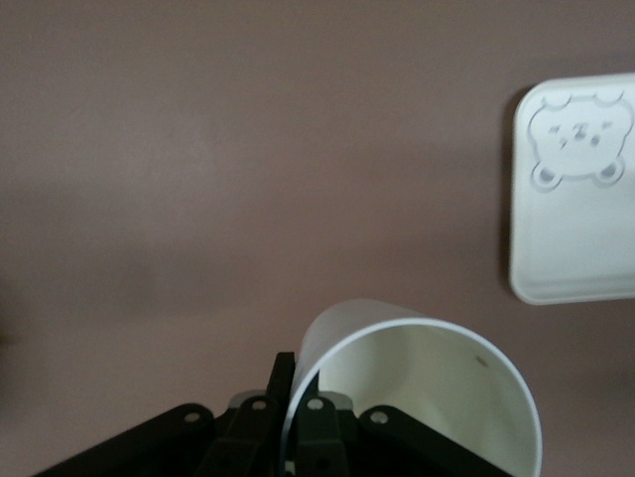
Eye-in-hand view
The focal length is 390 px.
**Question:** What depth would a depth sensor at the camera report for pixel (141, 307) in mm? Answer in JSON.
**Answer:** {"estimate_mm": 416}

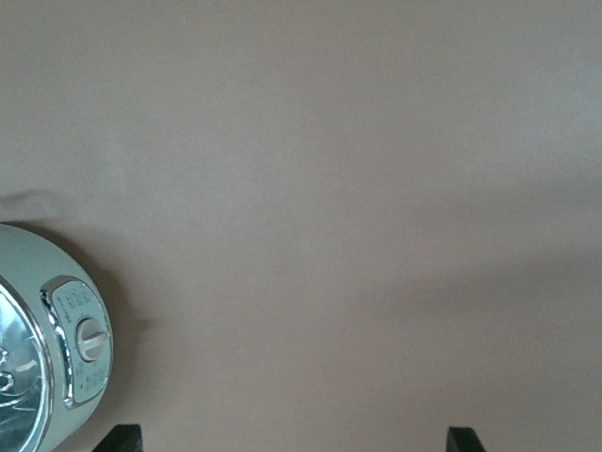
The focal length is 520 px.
**Question:** What depth would a depth sensor at the camera report for pixel (537, 96) in mm? Answer in JSON.
**Answer:** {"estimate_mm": 520}

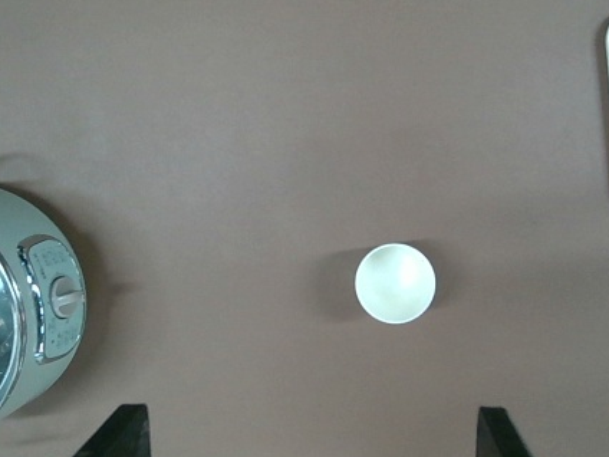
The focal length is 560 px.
**Question:** What depth would a depth sensor at the camera report for pixel (491, 9) in mm? Answer in JSON.
**Answer:** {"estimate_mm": 580}

